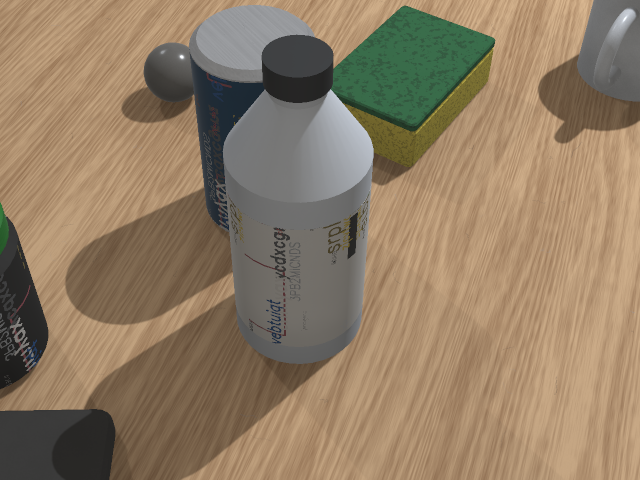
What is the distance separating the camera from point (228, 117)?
0.47m

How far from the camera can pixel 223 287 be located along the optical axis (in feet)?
1.70

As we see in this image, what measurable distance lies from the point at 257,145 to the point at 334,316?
109mm

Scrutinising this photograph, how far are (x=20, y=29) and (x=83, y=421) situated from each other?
363mm

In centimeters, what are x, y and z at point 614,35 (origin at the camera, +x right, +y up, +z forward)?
(18.5, 12.9, 57.8)

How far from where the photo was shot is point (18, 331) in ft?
1.47

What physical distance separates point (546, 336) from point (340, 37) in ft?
0.98

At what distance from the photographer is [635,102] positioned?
63.7cm

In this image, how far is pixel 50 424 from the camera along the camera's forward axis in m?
0.44

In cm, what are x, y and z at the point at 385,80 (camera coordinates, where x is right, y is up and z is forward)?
(4.2, 10.3, 59.1)

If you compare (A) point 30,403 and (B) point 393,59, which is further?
(B) point 393,59

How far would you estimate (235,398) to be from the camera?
1.534 feet

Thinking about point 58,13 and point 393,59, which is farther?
point 58,13

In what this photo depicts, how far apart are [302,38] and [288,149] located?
0.05m

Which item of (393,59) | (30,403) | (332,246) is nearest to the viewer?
(332,246)

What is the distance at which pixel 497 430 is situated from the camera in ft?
1.50

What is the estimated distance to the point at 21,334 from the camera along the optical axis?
45.1 centimetres

